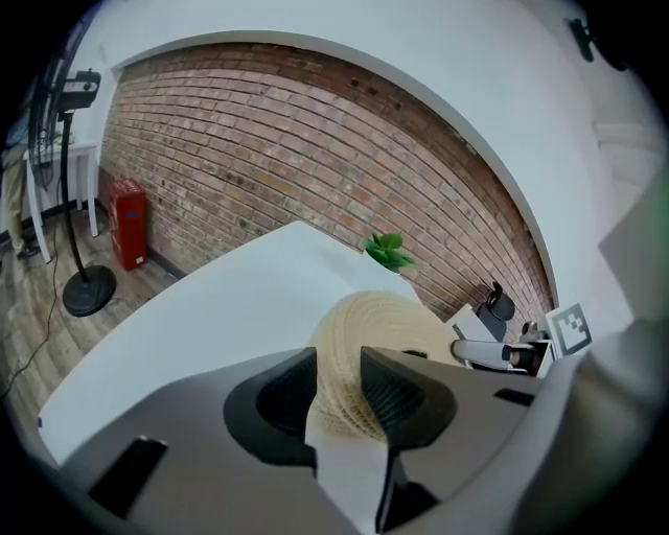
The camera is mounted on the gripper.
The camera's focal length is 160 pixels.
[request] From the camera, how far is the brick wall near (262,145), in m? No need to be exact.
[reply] The brick wall near (262,145) sits about 0.52 meters away.
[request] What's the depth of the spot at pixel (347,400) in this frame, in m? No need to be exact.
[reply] Depth: 0.09 meters.
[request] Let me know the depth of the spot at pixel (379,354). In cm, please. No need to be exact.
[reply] I'd estimate 9 centimeters.
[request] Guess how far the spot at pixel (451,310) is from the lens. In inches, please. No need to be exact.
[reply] Approximately 33 inches.
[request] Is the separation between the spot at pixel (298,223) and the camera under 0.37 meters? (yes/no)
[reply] No
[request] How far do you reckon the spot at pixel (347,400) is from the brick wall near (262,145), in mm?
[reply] Estimated: 806 millimeters.
